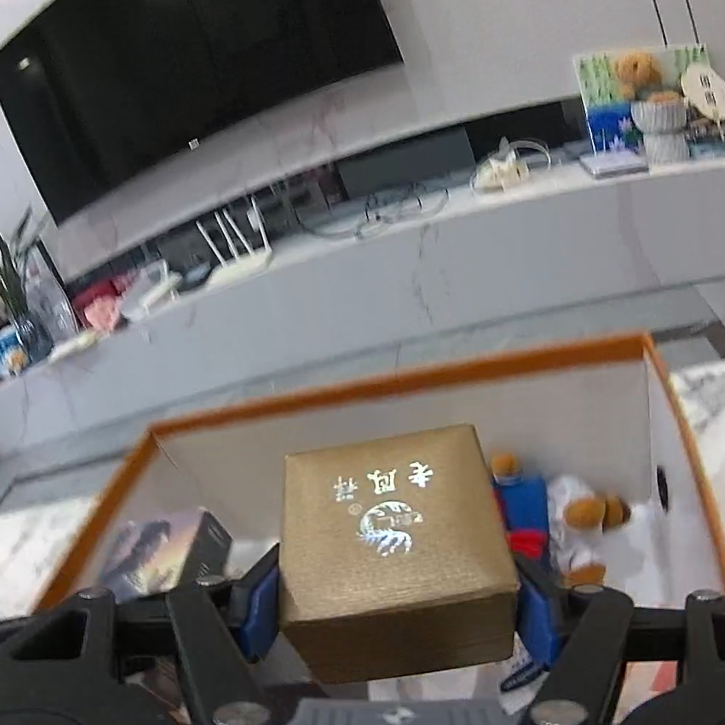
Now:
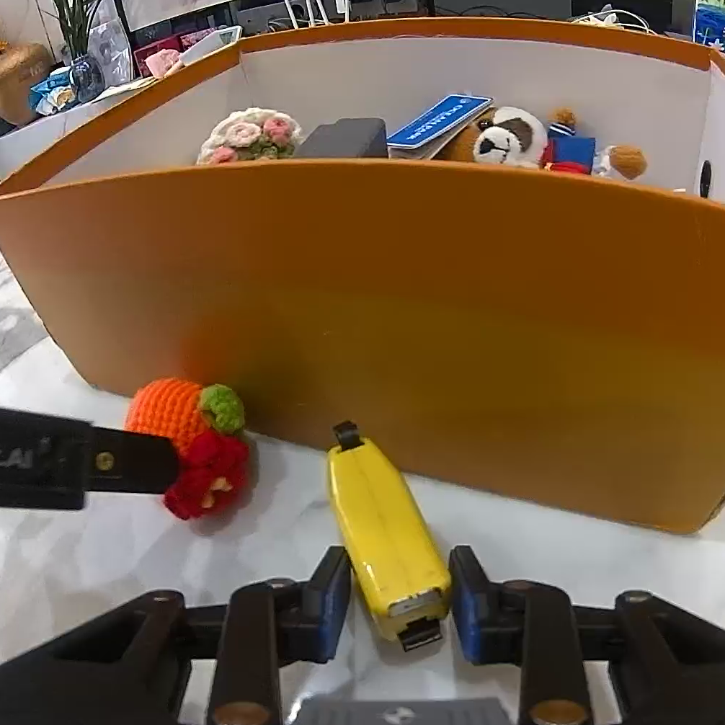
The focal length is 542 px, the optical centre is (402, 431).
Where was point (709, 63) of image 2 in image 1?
[642, 354]
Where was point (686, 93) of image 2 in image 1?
[622, 390]
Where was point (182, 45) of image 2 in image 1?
[116, 290]
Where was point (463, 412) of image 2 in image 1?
out of view
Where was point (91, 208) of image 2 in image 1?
out of view
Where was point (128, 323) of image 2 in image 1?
out of view
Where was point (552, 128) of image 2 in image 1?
[497, 483]
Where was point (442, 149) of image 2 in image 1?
hidden
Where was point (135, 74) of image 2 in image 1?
[79, 325]
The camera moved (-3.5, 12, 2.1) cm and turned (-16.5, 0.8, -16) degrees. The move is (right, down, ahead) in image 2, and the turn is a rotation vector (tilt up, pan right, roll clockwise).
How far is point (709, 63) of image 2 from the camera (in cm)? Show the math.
Match in image 1: (642, 354)
Lens distortion: too large to triangulate
Depth by eye ≈ 19.5 cm
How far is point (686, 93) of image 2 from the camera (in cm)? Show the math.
Match in image 1: (622, 390)
Lens distortion: too large to triangulate
Depth by eye ≈ 21.3 cm
